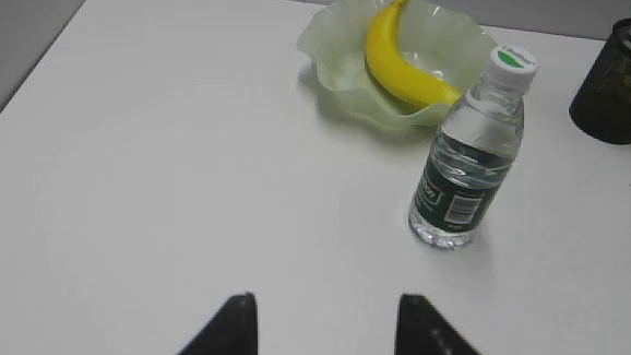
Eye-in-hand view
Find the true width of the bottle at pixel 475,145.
about 2.2 inches
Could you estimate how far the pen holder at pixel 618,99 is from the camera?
about 21.1 inches
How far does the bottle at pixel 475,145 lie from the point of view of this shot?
about 14.6 inches
